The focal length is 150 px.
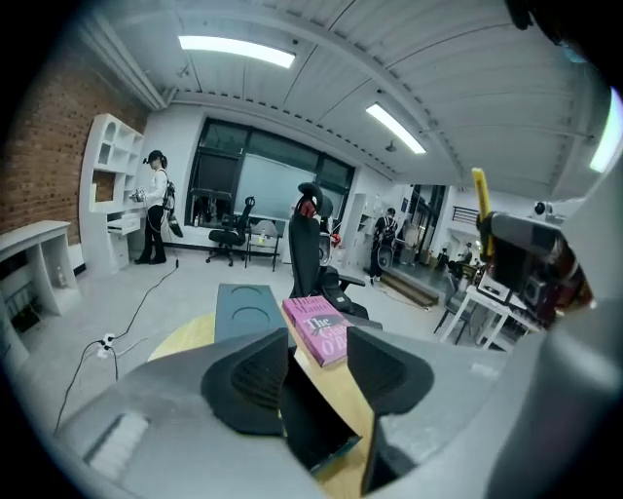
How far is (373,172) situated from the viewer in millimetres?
3355

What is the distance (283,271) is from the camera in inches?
98.81

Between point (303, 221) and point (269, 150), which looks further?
point (269, 150)

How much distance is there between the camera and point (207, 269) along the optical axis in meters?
1.849

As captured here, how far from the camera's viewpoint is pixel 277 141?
8.606ft

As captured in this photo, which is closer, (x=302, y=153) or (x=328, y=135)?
(x=328, y=135)

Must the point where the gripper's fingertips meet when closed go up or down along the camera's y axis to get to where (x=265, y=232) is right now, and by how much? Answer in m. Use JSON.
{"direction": "up", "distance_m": 0.411}

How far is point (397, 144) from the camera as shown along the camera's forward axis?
2230mm

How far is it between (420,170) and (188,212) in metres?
5.148

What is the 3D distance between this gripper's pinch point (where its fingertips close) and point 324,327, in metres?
0.333

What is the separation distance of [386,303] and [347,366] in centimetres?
229.5

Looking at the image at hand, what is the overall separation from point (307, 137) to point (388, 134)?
1.571 meters

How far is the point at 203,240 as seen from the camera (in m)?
2.378

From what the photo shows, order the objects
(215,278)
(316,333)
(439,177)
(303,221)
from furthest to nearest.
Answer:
(439,177)
(215,278)
(303,221)
(316,333)

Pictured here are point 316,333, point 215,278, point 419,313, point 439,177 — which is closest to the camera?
point 316,333

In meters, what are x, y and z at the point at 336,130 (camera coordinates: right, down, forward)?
(0.412, -2.457, 2.399)

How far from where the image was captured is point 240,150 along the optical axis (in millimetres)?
2383

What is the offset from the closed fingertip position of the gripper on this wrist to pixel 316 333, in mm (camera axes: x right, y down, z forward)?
(-4, 165, 260)

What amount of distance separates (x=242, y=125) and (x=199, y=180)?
141.1 cm

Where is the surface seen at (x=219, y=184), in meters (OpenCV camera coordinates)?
(-1.891, -1.358, 2.436)

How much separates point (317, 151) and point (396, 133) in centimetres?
197.6

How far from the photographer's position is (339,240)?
3652mm

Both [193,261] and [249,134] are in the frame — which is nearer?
[193,261]

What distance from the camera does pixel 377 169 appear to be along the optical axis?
3259mm

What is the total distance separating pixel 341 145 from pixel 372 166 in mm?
971

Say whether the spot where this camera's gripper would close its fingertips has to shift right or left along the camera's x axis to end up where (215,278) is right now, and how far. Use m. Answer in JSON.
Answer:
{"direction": "left", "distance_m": 1.339}

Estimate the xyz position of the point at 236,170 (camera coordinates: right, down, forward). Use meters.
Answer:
(-1.554, -1.634, 2.440)
